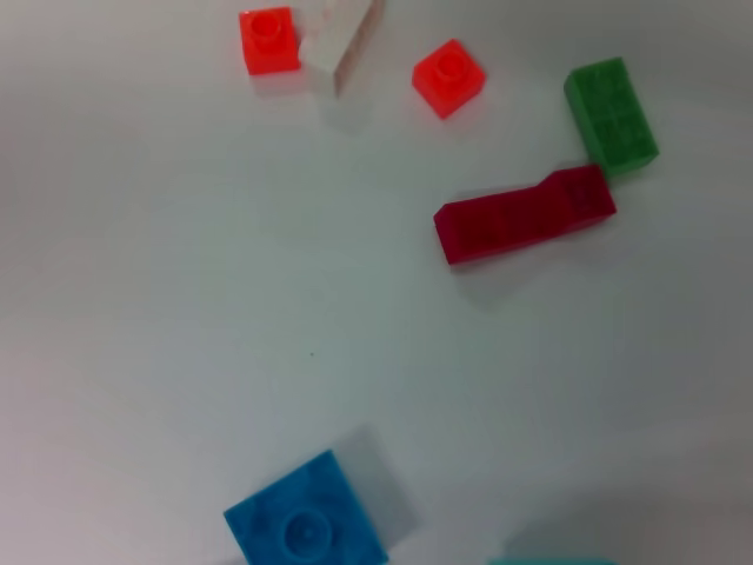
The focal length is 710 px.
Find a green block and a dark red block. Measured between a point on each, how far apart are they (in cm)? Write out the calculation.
Green block: pixel (610, 118), depth: about 20.1 cm
Dark red block: pixel (485, 226), depth: about 19.5 cm
Gap in the image plane: about 4.7 cm
Depth gap = 20.1 - 19.5 = 0.6 cm
Total distance = sqrt(gap in the image plane^2 + depth gap^2) = sqrt(4.7^2 + 0.6^2) = 4.7 cm
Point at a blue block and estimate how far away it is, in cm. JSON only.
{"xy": [307, 518], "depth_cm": 17.8}
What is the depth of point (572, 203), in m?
0.197
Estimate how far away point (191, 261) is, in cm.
20.1
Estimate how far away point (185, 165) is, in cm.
20.8
